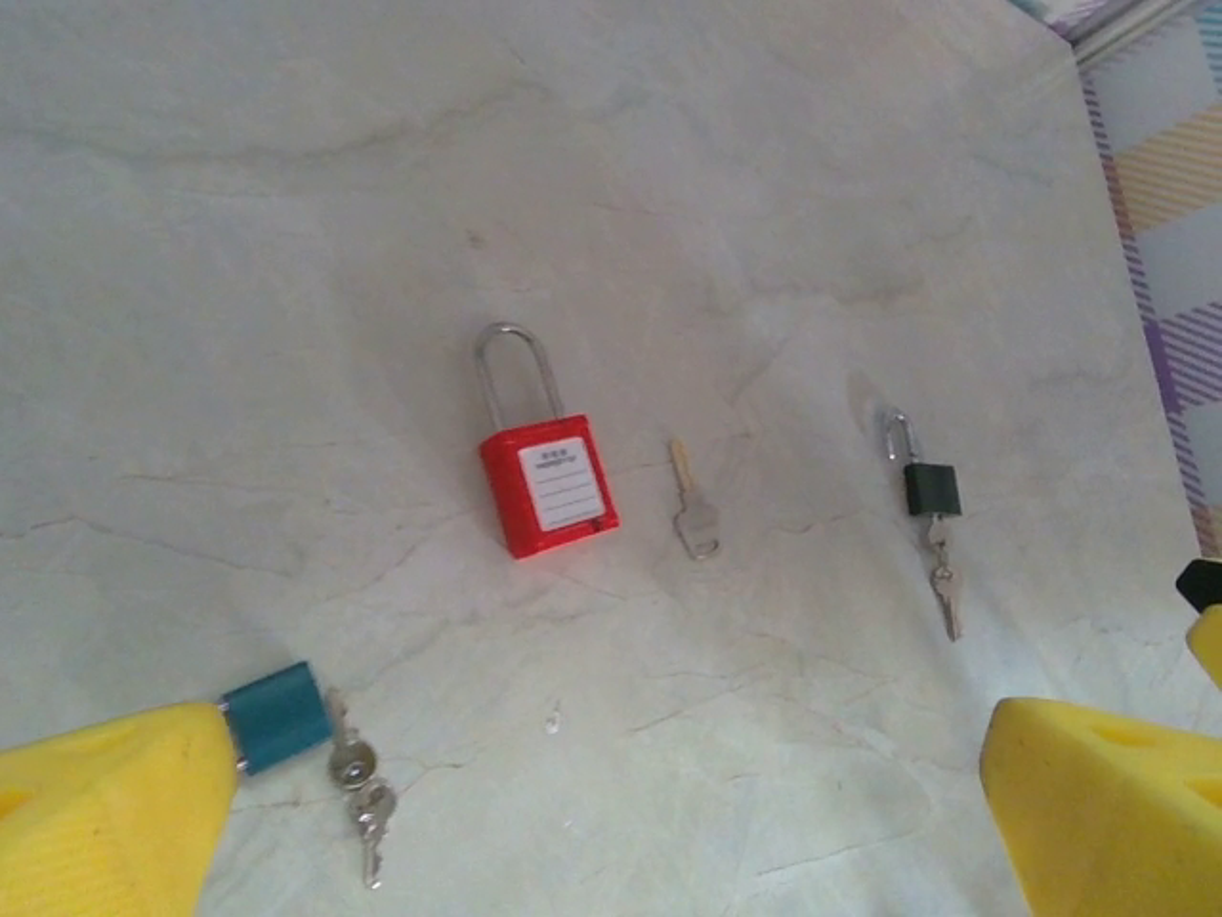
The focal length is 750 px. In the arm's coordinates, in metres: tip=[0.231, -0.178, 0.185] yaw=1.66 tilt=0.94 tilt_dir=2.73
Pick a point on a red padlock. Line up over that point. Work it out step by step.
Red padlock: pixel (547, 486)
Where the gripper would land: (306, 729)
Error right in the image ≈ 0.070 m
Error up in the image ≈ 0.081 m
Image right, in the arm's axes = (cos(yaw), sin(yaw)) = (cos(1.66), sin(1.66)) = (-0.089, 0.996)
Image up, in the arm's axes = (-sin(yaw), cos(yaw)) = (-0.996, -0.089)
Move = error right * image right + error up * image up = 0.070 * (-0.089, 0.996) + 0.081 * (-0.996, -0.089) = (-0.087, 0.063) m
New position = tip + move = (0.231, -0.178) + (-0.087, 0.063) = (0.144, -0.115) m
Distance to move = sqrt((-0.087)^2 + 0.063^2) = 0.107 m
Lined up before the move (within 0.02 m)? 0.107 >= 0.02, so no
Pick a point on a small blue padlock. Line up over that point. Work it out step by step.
Small blue padlock: pixel (270, 713)
Where the gripper would land: (306, 729)
Error right in the image ≈ -0.011 m
Error up in the image ≈ 0.004 m
Image right, in the arm's axes = (cos(yaw), sin(yaw)) = (cos(1.66), sin(1.66)) = (-0.089, 0.996)
Image up, in the arm's axes = (-sin(yaw), cos(yaw)) = (-0.996, -0.089)
Move = error right * image right + error up * image up = -0.011 * (-0.089, 0.996) + 0.004 * (-0.996, -0.089) = (-0.003, -0.011) m
New position = tip + move = (0.231, -0.178) + (-0.003, -0.011) = (0.228, -0.189) m
Distance to move = sqrt((-0.003)^2 + (-0.011)^2) = 0.011 m
Lined up before the move (within 0.02 m)? 0.011 < 0.02, so yes
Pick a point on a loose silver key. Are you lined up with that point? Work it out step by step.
Loose silver key: pixel (694, 518)
Where the gripper would land: (306, 729)
Error right in the image ≈ 0.151 m
Error up in the image ≈ 0.084 m
Image right, in the arm's axes = (cos(yaw), sin(yaw)) = (cos(1.66), sin(1.66)) = (-0.089, 0.996)
Image up, in the arm's axes = (-sin(yaw), cos(yaw)) = (-0.996, -0.089)
Move = error right * image right + error up * image up = 0.151 * (-0.089, 0.996) + 0.084 * (-0.996, -0.089) = (-0.097, 0.143) m
New position = tip + move = (0.231, -0.178) + (-0.097, 0.143) = (0.134, -0.035) m
Distance to move = sqrt((-0.097)^2 + 0.143^2) = 0.173 m
Lined up (within 0.02 m)? 0.173 >= 0.02, so no
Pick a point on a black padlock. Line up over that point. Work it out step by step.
Black padlock: pixel (930, 490)
Where the gripper would land: (306, 729)
Error right in the image ≈ 0.307 m
Error up in the image ≈ 0.117 m
Image right, in the arm's axes = (cos(yaw), sin(yaw)) = (cos(1.66), sin(1.66)) = (-0.089, 0.996)
Image up, in the arm's axes = (-sin(yaw), cos(yaw)) = (-0.996, -0.089)
Move = error right * image right + error up * image up = 0.307 * (-0.089, 0.996) + 0.117 * (-0.996, -0.089) = (-0.144, 0.295) m
New position = tip + move = (0.231, -0.178) + (-0.144, 0.295) = (0.087, 0.117) m
Distance to move = sqrt((-0.144)^2 + 0.295^2) = 0.328 m
Lined up before the move (within 0.02 m)? 0.328 >= 0.02, so no
